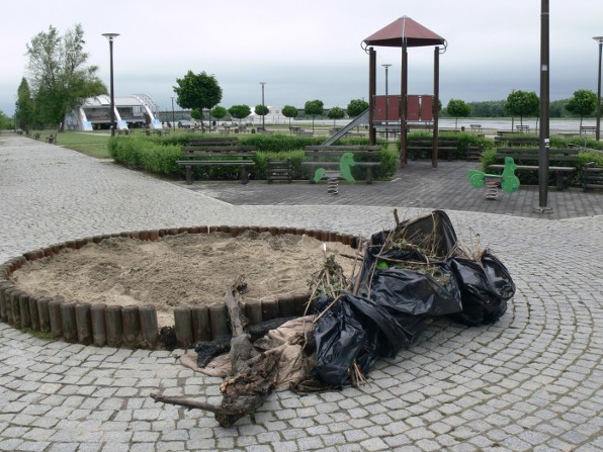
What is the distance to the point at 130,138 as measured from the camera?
83.0 feet

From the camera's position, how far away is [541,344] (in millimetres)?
4970

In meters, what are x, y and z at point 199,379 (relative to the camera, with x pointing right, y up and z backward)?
(-0.68, -1.02, -4.29)

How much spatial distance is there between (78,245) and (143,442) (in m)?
4.48

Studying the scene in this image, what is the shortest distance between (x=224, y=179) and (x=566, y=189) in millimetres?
9067

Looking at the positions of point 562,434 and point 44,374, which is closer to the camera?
point 562,434

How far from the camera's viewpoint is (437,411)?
3877mm

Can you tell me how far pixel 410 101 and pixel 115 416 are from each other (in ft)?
63.0

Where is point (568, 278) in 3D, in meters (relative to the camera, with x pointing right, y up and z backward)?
(2.85, -0.56, -6.89)

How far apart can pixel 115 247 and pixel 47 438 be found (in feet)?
13.5

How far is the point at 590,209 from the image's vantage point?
11905 mm

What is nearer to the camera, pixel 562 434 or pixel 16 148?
pixel 562 434

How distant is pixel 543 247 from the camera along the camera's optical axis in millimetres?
8564

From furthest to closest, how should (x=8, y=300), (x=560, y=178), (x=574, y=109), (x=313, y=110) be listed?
(x=313, y=110) > (x=574, y=109) > (x=560, y=178) > (x=8, y=300)

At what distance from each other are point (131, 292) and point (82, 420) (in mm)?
2097

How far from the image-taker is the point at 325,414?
12.6 feet

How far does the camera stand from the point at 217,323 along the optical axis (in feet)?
15.8

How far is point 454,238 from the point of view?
18.9ft

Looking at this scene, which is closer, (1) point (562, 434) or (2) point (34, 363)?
(1) point (562, 434)

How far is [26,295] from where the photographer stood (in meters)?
5.23

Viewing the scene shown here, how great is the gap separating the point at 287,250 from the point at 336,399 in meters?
3.37

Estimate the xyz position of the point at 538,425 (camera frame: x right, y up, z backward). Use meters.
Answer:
(1.35, -1.13, -3.67)

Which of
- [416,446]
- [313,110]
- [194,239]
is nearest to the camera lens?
[416,446]
